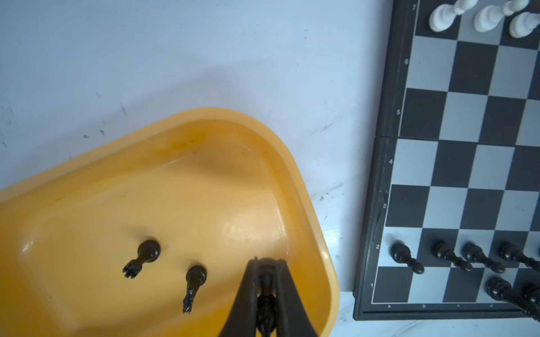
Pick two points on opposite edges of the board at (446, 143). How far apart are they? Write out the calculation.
Real span ≈ 24.0 cm
Edges: (446, 30), (446, 318)
Span in pixels = 318 - 30 = 288 px
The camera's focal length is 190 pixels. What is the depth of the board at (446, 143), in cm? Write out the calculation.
Depth = focal length · real span / span in pixels = 190 · 24.0 / 288 = 15.8 cm
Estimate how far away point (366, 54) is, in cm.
16.2
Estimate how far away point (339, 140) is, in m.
0.17
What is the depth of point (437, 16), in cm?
13.7
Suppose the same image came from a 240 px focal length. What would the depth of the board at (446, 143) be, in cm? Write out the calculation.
Depth = focal length · real span / span in pixels = 240 · 24.0 / 288 = 20.0 cm
